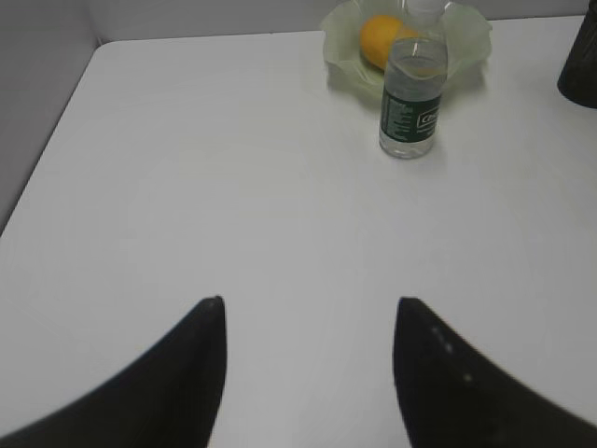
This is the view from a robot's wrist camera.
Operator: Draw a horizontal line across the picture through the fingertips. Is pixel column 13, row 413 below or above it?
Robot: below
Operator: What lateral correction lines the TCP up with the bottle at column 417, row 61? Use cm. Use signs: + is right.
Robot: 10.4
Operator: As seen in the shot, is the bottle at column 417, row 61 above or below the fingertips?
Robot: above
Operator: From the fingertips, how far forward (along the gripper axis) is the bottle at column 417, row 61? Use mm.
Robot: 342
